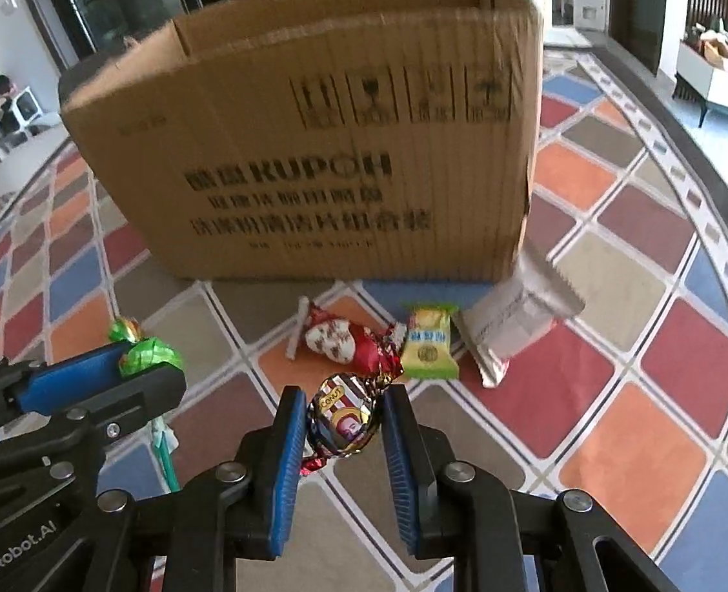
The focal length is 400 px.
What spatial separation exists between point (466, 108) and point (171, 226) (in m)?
0.174

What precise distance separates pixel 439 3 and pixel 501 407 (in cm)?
24.3

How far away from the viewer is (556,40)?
455mm

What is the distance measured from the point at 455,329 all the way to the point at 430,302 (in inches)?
0.98

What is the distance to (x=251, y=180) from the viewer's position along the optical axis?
0.176 meters

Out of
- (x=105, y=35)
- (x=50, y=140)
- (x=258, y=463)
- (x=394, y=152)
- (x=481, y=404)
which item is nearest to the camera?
(x=258, y=463)

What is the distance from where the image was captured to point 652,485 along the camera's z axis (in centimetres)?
13.5

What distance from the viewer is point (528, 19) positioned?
0.099 m

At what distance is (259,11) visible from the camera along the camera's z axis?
0.220 metres

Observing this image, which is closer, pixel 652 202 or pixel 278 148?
pixel 278 148

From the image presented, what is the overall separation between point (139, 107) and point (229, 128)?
0.046m

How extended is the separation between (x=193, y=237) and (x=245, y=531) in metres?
0.192

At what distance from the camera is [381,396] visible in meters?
0.118

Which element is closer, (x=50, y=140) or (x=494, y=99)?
(x=494, y=99)

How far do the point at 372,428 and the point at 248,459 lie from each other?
0.134 ft

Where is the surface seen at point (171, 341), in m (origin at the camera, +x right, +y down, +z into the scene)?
(-0.123, 0.030, 0.234)

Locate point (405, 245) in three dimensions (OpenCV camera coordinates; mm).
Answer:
(21, -26, 202)

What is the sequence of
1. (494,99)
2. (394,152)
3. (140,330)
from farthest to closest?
(140,330) → (394,152) → (494,99)

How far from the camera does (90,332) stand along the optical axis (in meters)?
0.252

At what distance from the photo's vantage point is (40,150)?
624 millimetres

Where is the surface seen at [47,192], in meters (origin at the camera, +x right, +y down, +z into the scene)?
(-0.478, -0.156, 0.448)

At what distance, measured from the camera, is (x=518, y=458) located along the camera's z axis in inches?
6.33

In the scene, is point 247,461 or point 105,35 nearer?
point 247,461
